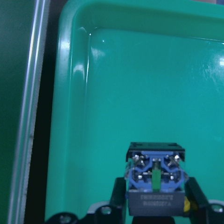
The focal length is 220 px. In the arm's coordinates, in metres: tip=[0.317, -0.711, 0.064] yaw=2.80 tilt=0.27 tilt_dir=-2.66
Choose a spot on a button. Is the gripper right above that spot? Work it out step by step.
Button: at (155, 181)
Going straight down, the gripper lands at: (155, 191)
Error right in the picture ≈ -0.008 m
Error up in the picture ≈ 0.013 m
Picture right, in the arm's axes = (cos(yaw), sin(yaw)) = (cos(2.80), sin(2.80)) = (-0.942, 0.335)
Picture up, in the arm's axes = (-sin(yaw), cos(yaw)) = (-0.335, -0.942)
Move = error right × picture right + error up × picture up = -0.008 × (-0.942, 0.335) + 0.013 × (-0.335, -0.942) = (0.003, -0.015) m
New position = tip + move = (0.317, -0.711) + (0.003, -0.015) = (0.320, -0.726) m
Length of the move = √(0.003² + (-0.015)²) = 0.015 m
Lined up (within 0.02 m)? 0.015 < 0.02, so yes
